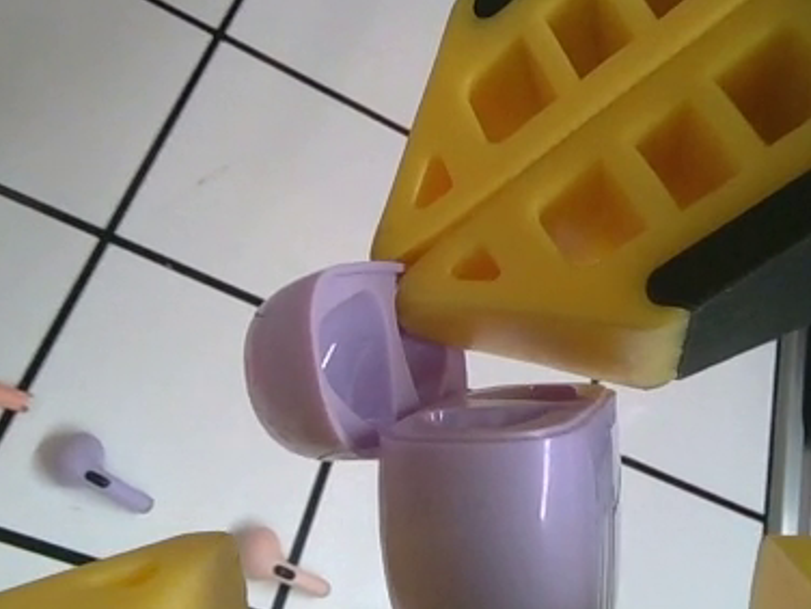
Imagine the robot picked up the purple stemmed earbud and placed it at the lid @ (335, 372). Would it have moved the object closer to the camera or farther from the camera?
closer
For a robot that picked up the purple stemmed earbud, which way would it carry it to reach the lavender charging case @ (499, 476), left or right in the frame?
right
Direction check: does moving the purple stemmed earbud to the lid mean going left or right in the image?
right
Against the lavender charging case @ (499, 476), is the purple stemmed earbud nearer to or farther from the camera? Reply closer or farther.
farther
